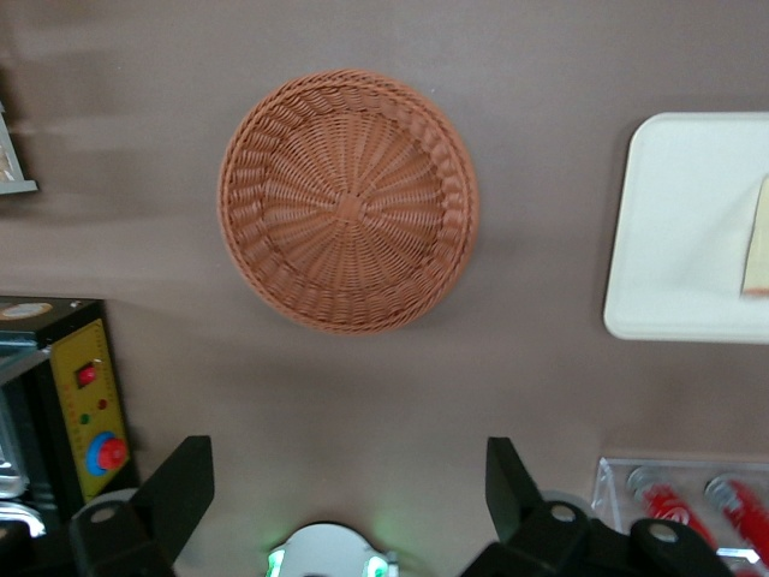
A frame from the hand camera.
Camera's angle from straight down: 18°
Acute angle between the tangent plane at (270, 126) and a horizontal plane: 53°
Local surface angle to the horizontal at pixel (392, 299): 47°
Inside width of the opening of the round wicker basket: 10.9 inches
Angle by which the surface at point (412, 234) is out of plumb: 88°
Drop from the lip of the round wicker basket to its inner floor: 1.9 inches
